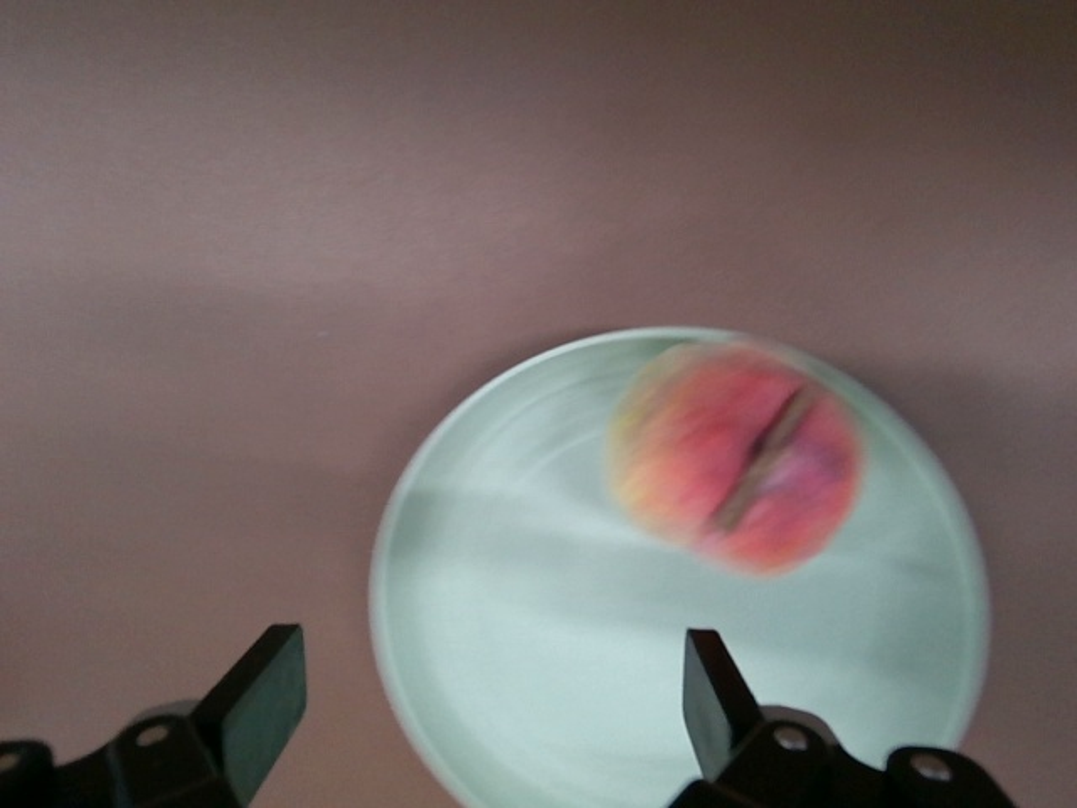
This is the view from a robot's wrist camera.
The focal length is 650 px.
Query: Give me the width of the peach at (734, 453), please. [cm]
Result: Roughly 8.1 centimetres.
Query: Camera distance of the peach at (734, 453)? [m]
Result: Roughly 0.203 metres.
